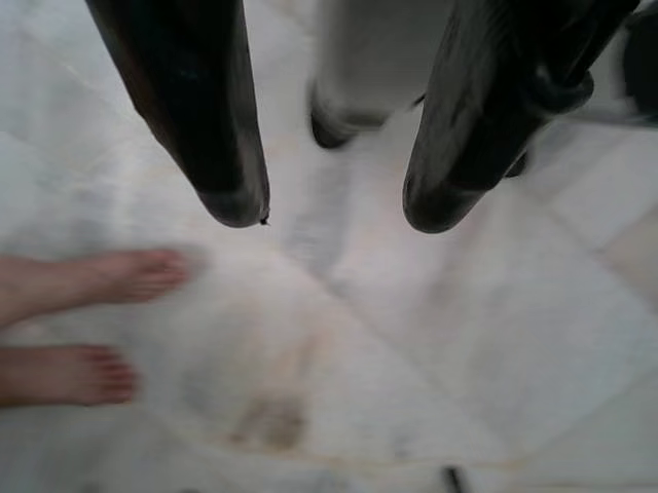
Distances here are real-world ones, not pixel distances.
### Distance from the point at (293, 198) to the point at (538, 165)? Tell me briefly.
Best guess: 361 mm.

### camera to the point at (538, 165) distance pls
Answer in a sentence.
The point at (538, 165) sits about 595 mm away.

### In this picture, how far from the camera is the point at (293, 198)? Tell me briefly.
590 mm from the camera.

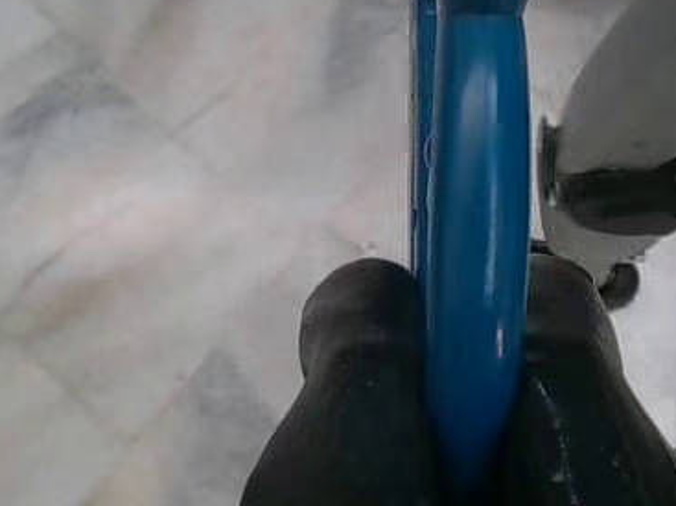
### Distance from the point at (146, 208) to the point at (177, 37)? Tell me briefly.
Best guess: 205 mm.

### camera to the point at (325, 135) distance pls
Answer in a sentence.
The point at (325, 135) sits about 832 mm away.

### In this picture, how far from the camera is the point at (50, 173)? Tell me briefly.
849 mm from the camera.

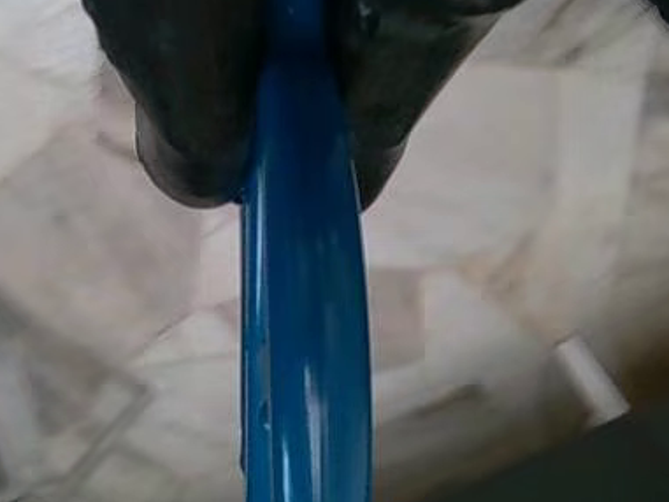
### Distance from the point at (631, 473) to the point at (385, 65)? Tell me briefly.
Best guess: 962 mm.

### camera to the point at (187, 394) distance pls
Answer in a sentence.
The point at (187, 394) sits about 1045 mm away.

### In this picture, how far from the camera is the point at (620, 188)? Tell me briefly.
1029 mm from the camera.

